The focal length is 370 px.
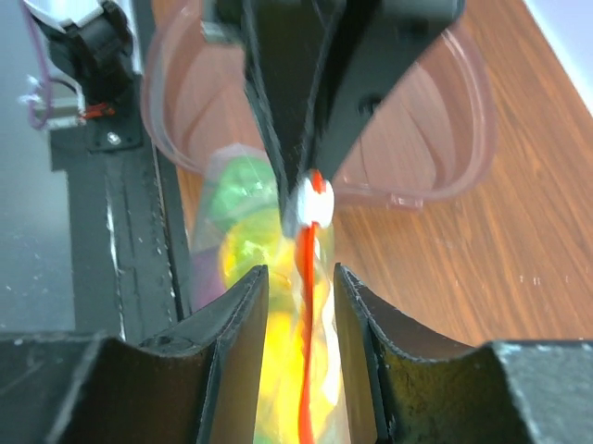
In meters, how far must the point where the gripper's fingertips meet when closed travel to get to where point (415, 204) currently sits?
0.272

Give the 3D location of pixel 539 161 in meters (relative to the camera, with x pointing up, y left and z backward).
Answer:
(0.107, -0.379, -0.580)

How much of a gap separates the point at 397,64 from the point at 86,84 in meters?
0.481

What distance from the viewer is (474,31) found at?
26.26 inches

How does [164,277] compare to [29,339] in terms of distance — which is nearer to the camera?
[29,339]

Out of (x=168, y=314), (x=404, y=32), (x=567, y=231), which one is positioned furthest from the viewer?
(x=567, y=231)

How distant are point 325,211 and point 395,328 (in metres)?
0.061

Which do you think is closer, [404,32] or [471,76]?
[404,32]

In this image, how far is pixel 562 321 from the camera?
1.600 ft

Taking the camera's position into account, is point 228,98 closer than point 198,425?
No

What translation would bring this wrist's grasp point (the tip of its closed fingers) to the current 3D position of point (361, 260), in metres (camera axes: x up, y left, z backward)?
(-0.025, -0.078, -0.334)

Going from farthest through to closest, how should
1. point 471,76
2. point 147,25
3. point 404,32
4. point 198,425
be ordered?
1. point 147,25
2. point 471,76
3. point 404,32
4. point 198,425

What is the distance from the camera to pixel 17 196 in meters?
0.451

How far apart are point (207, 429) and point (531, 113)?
72.0 centimetres

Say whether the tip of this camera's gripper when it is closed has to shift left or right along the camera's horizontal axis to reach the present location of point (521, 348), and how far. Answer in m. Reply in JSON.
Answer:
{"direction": "right", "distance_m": 0.021}

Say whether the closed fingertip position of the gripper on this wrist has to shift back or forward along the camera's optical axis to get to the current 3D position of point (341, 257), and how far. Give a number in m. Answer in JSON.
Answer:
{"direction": "forward", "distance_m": 0.331}

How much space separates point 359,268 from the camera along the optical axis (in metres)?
0.479

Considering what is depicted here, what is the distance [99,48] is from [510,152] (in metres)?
0.594

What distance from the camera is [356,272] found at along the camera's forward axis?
47.6 cm

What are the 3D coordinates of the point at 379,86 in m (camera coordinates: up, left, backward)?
(0.046, -0.024, -0.117)

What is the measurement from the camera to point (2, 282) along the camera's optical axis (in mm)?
414

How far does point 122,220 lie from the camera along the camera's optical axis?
1.505ft

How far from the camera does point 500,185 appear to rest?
0.553 metres

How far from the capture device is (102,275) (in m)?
0.431

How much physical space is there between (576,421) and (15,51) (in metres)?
0.717

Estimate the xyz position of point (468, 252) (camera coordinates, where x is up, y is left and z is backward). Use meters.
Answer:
(-0.034, -0.230, -0.507)

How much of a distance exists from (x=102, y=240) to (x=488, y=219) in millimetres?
526
